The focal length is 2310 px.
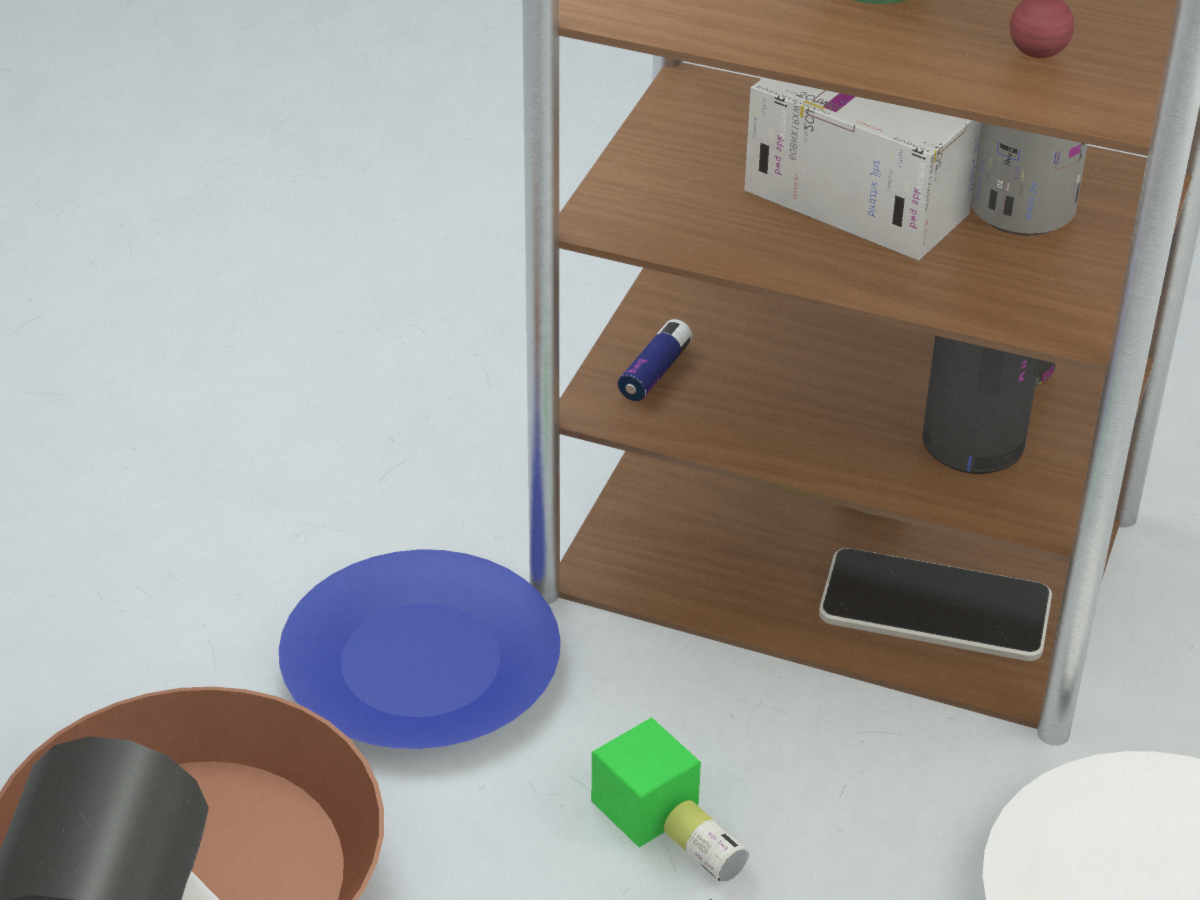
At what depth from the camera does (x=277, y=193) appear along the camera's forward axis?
1.987 metres

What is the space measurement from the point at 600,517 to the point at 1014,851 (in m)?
0.406

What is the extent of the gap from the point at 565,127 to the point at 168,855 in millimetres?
1229

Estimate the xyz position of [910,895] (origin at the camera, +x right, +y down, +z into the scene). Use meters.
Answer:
(0.189, 0.272, 1.410)

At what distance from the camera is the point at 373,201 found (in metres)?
1.979

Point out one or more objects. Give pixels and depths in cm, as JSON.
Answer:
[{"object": "plate", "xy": [420, 648], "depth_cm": 156.2}, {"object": "battery", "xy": [654, 360], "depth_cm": 153.2}]

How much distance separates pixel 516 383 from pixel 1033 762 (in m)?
0.520

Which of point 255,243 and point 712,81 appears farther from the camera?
point 255,243

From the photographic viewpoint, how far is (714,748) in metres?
1.501

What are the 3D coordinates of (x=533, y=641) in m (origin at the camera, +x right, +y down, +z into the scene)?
(-0.045, 0.129, 1.556)

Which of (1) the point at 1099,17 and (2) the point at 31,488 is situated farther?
(2) the point at 31,488

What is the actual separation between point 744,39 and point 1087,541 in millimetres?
366

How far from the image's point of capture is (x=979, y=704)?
1526 mm

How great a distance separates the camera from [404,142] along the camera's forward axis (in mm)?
2051

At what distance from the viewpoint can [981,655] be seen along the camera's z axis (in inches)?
61.44

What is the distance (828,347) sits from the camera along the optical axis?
5.174 ft

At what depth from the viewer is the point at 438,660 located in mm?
1554

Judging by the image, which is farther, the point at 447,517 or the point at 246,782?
the point at 447,517
